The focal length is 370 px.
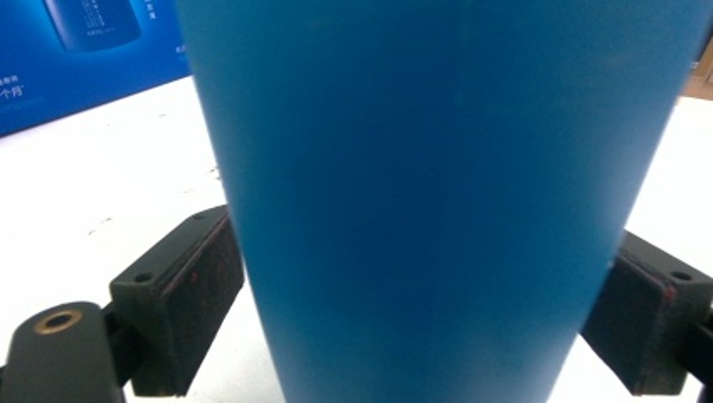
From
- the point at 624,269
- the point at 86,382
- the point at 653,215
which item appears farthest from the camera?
the point at 653,215

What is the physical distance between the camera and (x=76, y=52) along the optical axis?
0.35 m

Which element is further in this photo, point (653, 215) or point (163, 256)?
point (653, 215)

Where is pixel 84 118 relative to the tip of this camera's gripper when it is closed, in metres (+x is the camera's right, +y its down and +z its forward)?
(-0.276, -0.091, 0.245)

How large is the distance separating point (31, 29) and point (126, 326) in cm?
40.1

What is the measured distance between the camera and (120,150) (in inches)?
11.70

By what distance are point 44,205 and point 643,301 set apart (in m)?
0.32

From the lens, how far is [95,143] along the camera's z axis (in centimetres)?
31.1

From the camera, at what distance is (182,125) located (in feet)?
1.08

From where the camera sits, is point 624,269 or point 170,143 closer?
point 624,269

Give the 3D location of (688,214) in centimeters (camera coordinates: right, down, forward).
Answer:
(20.1, 0.7, 21.9)

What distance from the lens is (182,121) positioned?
336 millimetres

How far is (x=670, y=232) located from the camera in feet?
0.68

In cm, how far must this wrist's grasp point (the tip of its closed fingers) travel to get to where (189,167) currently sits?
21.0

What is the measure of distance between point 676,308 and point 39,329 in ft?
0.35

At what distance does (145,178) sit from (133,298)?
0.762 feet

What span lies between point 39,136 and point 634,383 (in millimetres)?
438

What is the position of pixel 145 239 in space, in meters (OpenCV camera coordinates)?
(-0.120, 0.021, 0.208)

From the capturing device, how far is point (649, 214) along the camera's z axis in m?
0.22

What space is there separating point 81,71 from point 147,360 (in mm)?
412

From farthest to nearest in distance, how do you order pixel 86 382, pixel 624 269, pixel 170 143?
1. pixel 170 143
2. pixel 624 269
3. pixel 86 382

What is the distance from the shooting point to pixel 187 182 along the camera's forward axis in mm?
255

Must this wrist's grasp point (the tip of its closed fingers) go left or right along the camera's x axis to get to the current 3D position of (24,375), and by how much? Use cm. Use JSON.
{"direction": "left", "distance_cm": 5.4}

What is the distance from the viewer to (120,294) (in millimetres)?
61

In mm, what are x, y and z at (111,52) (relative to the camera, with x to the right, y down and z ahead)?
(-255, -157, 380)

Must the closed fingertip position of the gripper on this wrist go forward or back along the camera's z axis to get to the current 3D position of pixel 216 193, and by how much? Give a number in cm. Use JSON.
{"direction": "forward", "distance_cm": 12.9}

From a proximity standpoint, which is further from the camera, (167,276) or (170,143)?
(170,143)
